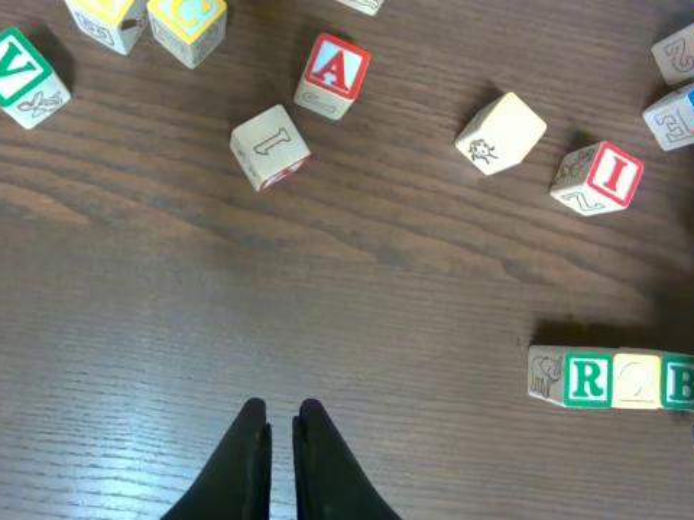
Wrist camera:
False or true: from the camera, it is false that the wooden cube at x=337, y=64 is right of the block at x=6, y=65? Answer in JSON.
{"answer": "false"}
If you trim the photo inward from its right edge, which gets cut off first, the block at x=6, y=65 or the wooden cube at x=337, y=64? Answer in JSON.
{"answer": "the wooden cube"}
